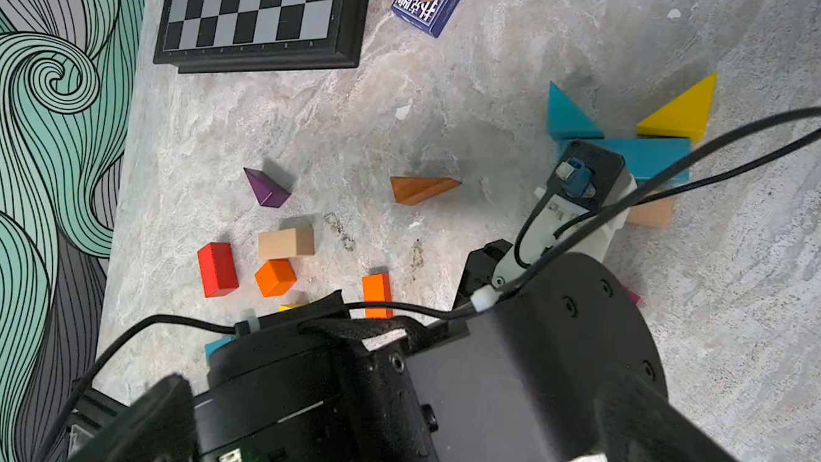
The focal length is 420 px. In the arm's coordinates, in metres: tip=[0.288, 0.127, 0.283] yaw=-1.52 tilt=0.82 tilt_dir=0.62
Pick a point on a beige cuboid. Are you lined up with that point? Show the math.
Beige cuboid: pixel (653, 213)
Where the gripper would land, going straight down: (566, 327)
Gap right in the image ≈ 0.067 m
Gap up in the image ≈ 0.081 m
Image right, in the arm's axes = (cos(yaw), sin(yaw)) = (cos(-1.52), sin(-1.52)) = (0.051, -0.999)
Image up, in the arm's axes = (-sin(yaw), cos(yaw)) = (0.999, 0.051)
Move = gap right · image right + gap up · image up = 0.067 · (0.051, -0.999) + 0.081 · (0.999, 0.051) = (0.084, -0.063) m
New position = tip + move = (0.288, 0.127) + (0.084, -0.063) = (0.372, 0.064) m
Distance to move = √(0.084² + (-0.063)²) = 0.105 m
Lined up (within 0.02 m)? 0.105 ≥ 0.02, so no
